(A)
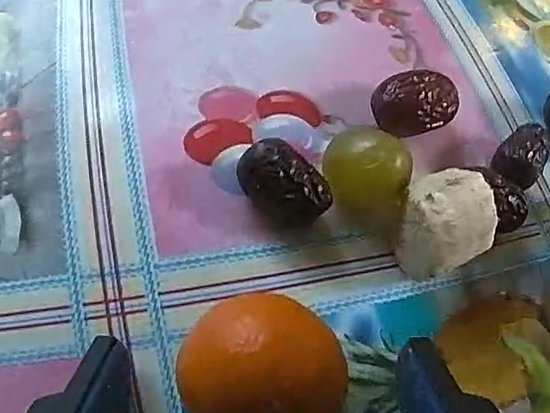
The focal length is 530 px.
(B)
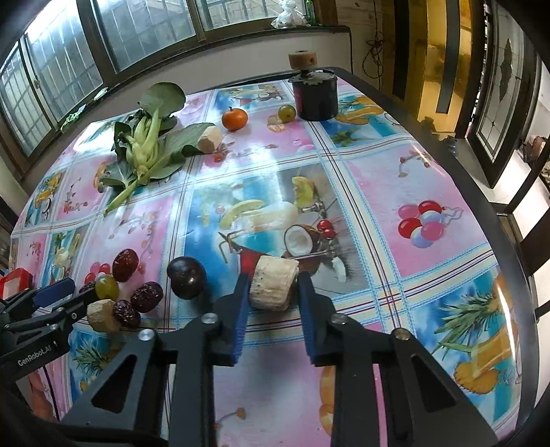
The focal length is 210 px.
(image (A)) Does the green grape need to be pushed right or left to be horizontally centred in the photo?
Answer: left
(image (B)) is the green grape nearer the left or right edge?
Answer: left
